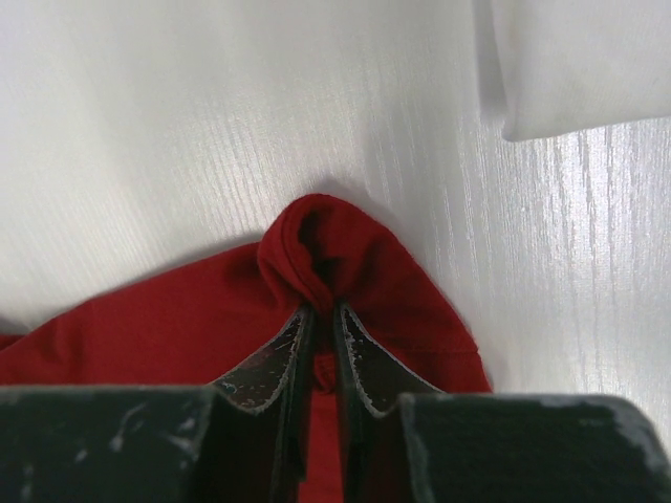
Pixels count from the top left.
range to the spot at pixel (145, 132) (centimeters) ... 14.0
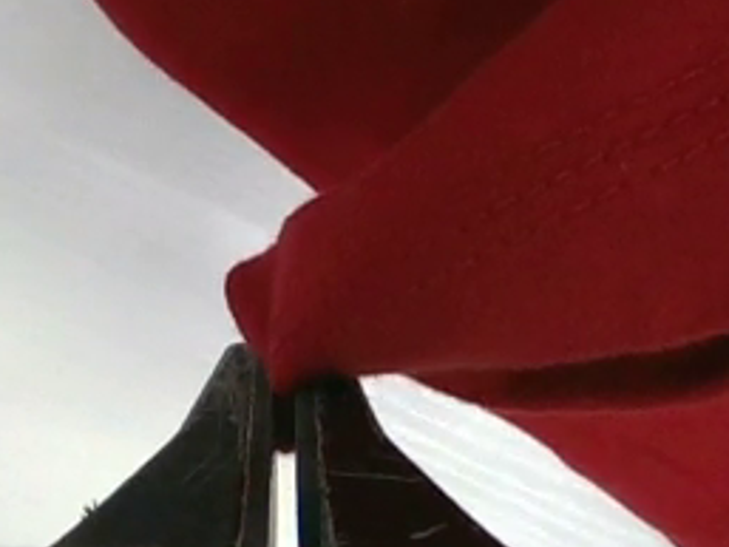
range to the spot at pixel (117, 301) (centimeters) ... 19.7
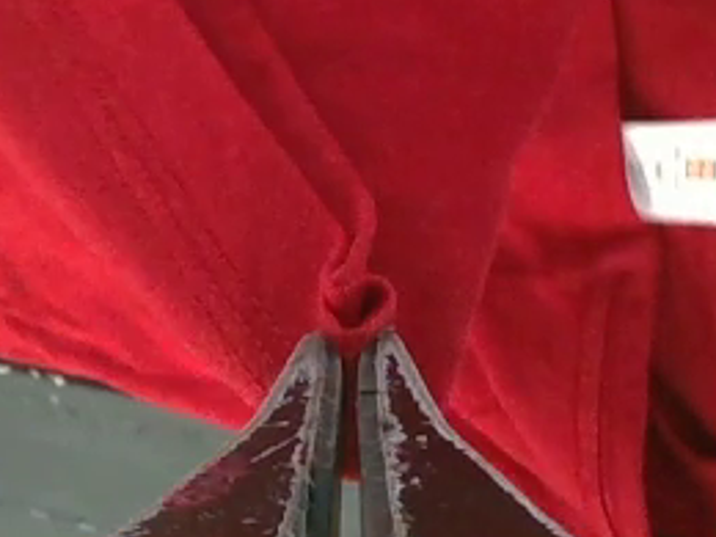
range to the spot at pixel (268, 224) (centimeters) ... 20.1
